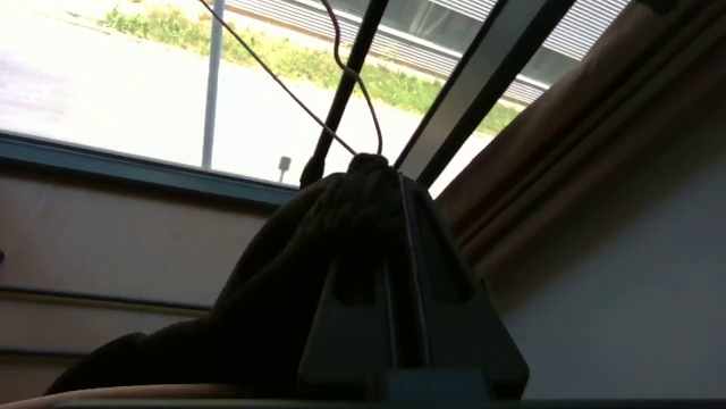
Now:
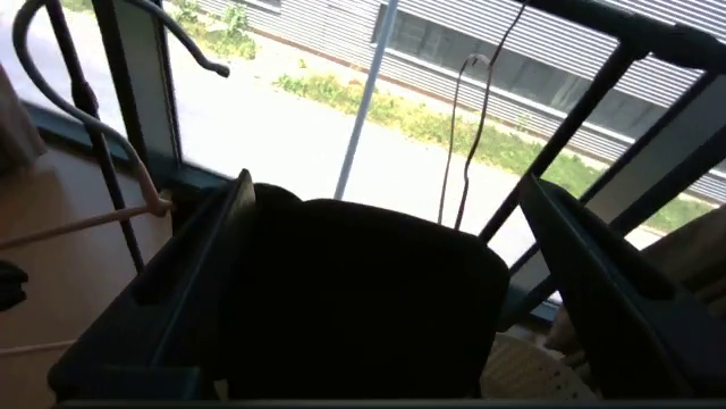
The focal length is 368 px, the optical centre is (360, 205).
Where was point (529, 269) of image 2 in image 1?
hidden
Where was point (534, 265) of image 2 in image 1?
hidden
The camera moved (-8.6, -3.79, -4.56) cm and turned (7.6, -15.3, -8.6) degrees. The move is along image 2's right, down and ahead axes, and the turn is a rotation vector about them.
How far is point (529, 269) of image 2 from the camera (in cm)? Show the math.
Match in image 1: hidden, so can't triangulate
Depth: about 74.2 cm
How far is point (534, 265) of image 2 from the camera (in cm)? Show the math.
Match in image 1: hidden, so can't triangulate
Depth: about 74.1 cm
